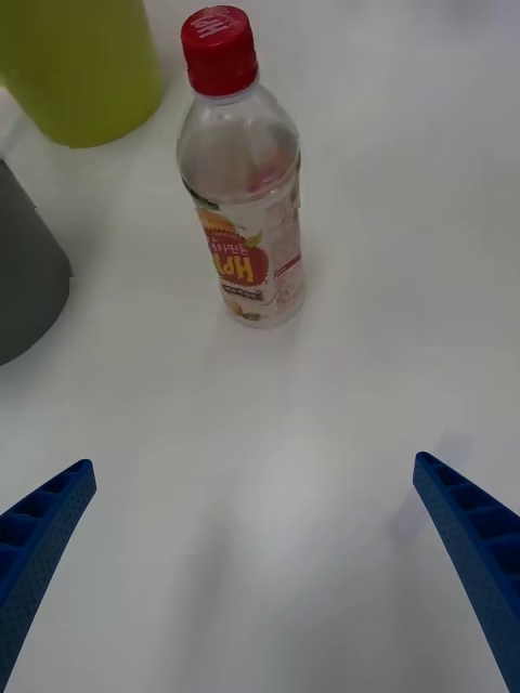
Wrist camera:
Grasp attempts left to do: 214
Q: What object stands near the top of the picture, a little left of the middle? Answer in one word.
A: Bottle
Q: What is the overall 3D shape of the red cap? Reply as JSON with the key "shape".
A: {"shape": "cylinder"}
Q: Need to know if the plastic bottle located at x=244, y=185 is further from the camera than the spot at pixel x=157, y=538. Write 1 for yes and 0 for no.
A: 0
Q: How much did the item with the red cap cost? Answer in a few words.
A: Can't tell from the photo.
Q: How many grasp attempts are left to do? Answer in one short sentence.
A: There are 214 grasp attempts left to do.
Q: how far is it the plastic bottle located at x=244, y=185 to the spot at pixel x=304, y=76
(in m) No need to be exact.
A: 0.35
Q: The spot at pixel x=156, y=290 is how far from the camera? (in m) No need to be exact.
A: 0.38
